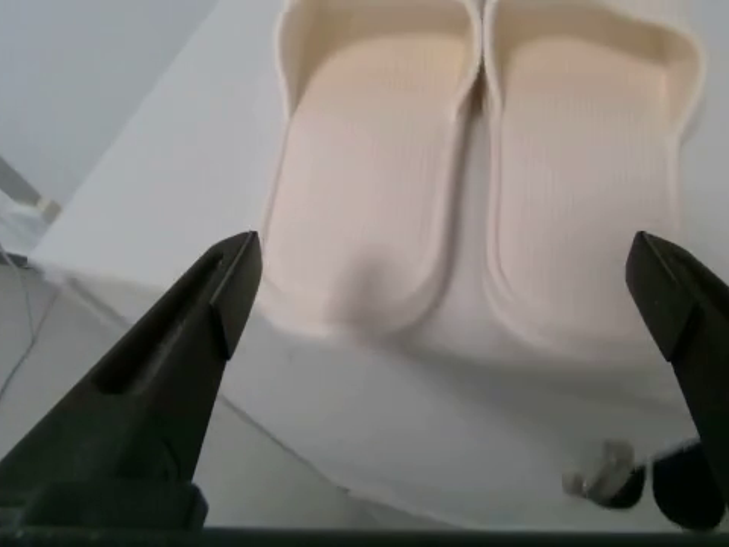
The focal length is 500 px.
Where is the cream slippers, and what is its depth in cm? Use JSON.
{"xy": [363, 183], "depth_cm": 21.8}
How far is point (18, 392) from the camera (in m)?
1.109
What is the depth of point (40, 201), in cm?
89.3
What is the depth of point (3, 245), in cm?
114.1
